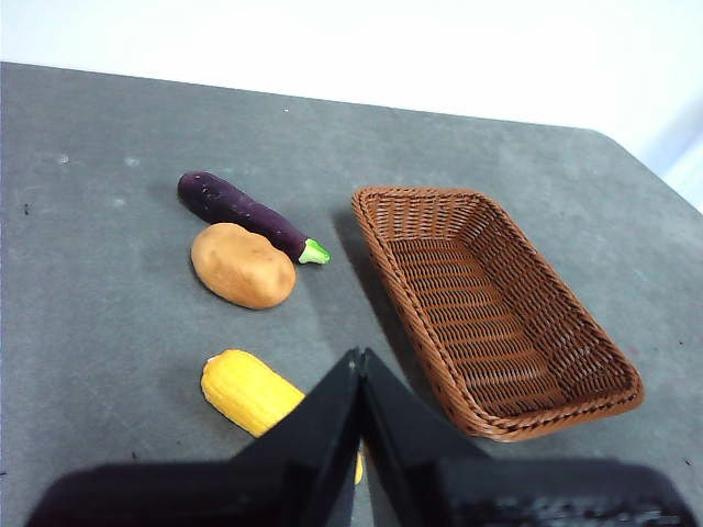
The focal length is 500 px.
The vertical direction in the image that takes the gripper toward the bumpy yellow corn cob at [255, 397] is down.
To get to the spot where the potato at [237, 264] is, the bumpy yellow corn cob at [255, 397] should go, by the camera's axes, 0.03 m to the left, 0.09 m up and 0.07 m forward.
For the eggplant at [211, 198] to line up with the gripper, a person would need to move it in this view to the right.
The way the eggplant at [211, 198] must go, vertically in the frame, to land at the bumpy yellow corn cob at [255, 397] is down.
